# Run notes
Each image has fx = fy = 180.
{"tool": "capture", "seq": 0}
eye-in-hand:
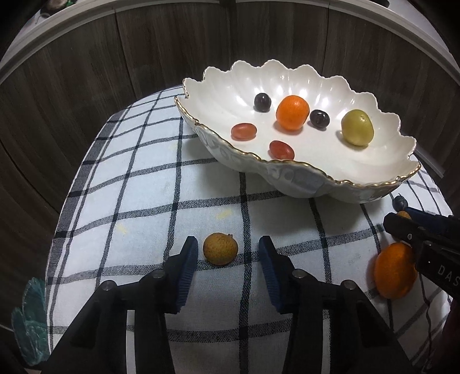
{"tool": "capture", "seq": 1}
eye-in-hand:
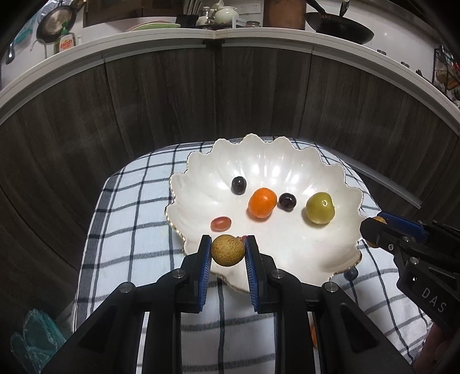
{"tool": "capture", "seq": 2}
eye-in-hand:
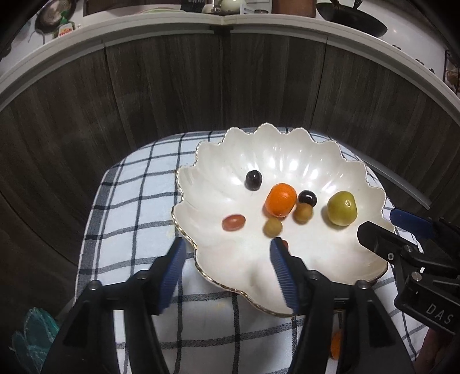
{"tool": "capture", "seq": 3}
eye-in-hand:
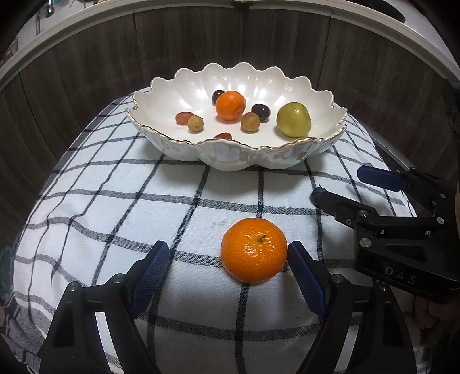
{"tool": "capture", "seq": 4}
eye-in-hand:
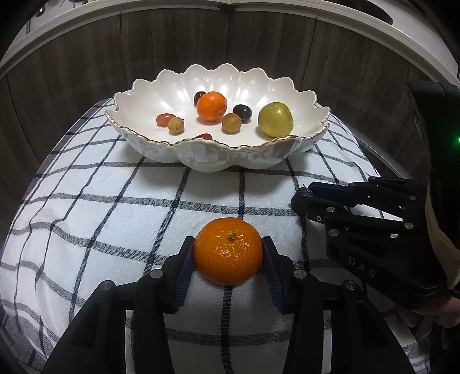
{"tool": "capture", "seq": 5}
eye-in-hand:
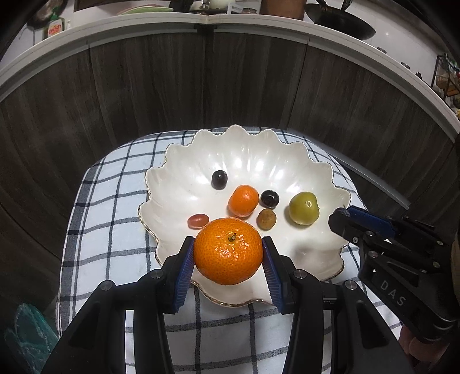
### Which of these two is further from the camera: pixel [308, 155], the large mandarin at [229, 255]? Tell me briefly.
Pixel [308, 155], by depth.

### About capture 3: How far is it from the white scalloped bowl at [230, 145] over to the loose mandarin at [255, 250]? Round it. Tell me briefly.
Close to 3 inches.

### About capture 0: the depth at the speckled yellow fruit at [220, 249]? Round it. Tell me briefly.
About 4 inches.

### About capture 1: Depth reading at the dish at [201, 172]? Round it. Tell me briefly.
About 11 inches.

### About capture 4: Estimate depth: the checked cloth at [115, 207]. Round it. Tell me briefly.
Maybe 6 inches.

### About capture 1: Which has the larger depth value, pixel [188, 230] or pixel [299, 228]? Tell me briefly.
Farther: pixel [299, 228]

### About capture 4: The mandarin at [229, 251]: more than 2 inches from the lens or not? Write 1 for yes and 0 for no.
1

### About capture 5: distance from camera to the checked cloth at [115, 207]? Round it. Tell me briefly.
I'd say 10 inches.

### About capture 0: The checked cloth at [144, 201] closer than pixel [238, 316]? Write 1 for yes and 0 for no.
0

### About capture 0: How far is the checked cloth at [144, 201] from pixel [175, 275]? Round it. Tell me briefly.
Around 4 inches.

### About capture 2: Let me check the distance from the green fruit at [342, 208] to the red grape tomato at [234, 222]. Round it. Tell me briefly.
approx 6 inches

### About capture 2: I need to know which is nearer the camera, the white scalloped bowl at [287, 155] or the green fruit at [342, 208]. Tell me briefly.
Closer: the green fruit

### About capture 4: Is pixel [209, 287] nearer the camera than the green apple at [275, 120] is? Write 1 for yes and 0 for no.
1

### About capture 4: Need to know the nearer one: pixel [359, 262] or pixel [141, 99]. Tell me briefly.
The nearer one is pixel [359, 262].

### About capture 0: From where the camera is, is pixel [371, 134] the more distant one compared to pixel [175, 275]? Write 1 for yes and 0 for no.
1

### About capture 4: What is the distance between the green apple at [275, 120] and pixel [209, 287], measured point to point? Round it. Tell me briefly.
Around 8 inches.

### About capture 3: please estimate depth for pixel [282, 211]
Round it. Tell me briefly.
Approximately 6 inches.

